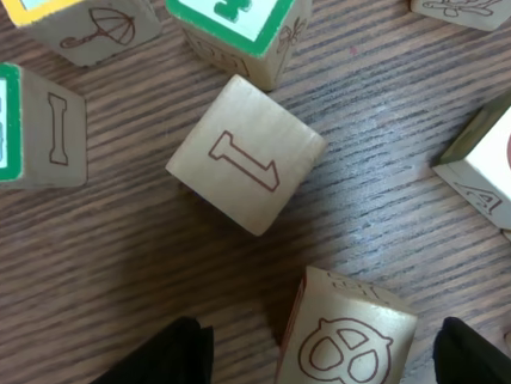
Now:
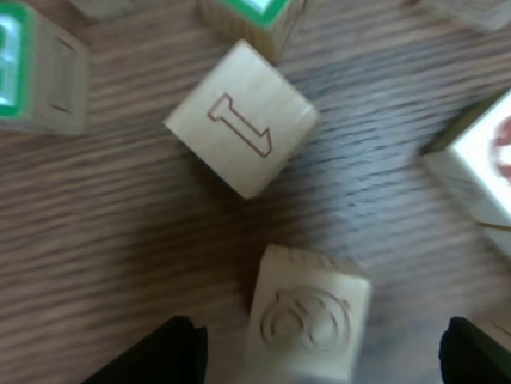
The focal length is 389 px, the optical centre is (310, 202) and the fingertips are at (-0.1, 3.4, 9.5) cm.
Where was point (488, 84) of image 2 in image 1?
[493, 84]
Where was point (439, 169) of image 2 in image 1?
[454, 179]
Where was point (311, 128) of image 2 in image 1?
[317, 155]
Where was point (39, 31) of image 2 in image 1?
[32, 90]
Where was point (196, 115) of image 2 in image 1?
[197, 156]
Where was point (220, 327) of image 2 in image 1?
[245, 366]
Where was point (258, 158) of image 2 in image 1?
[266, 193]
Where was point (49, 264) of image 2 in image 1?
[63, 322]
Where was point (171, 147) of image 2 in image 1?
[174, 187]
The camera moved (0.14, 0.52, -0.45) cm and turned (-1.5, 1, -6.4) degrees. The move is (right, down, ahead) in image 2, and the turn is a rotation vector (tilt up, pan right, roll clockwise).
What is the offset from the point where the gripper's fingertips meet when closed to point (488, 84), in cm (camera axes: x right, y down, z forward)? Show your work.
Match in image 1: (493, 84)
Lens distortion: small
With the camera's turn undone = (493, 84) rotated by (1.5, -1, 6.4) degrees = (499, 95)
Disparity in x = 499 − 488 = 11 px
Pixels from centre = 499 − 310 = 189 px
Depth = (focal length × move right − pixels from centre × move ahead) / disparity = (389 × 0.14 − 189 × (-0.45)) / 11 = (54.46 − (-85.05)) / 11 = 139.51 / 11 = 12.7 cm
Right of the camera = (x − centre x) × depth / focal length = (488 − 310) × 12.7 / 389 = 5.8 cm
Down from the camera = (y − centre y) × depth / focal length = (84 − 202) × 12.7 / 389 = -3.9 cm
From the fingertips = (right, down, depth) − fingertips = (5.8, -3.9, 12.7) − (-0.1, 3.4, 9.5) = (5.9, -7.3, 3.2) cm
Would closing now pinch that exact spot? no
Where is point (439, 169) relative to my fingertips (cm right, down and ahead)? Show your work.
Match in image 1: (454, 179)
Lens distortion: small
With the camera's turn undone = (454, 179) rotated by (1.5, -1, 6.4) degrees = (449, 185)
Disparity in y = 185 − 169 = 16 px
Pixels from centre = 185 − 202 = -17 px
Depth = (focal length × move down − pixels from centre × move ahead) / disparity = (389 × 0.52 − (-17) × (-0.45)) / 16 = (202.28 − 7.65) / 16 = 194.63 / 16 = 12.2 cm
Right of the camera = (x − centre x) × depth / focal length = (439 − 310) × 12.2 / 389 = 4.0 cm
Down from the camera = (y − centre y) × depth / focal length = (169 − 202) × 12.2 / 389 = -1.0 cm
From the fingertips = (right, down, depth) − fingertips = (4.0, -1.0, 12.2) − (-0.1, 3.4, 9.5) = (4.1, -4.4, 2.7) cm
Would closing now pinch that exact spot? no
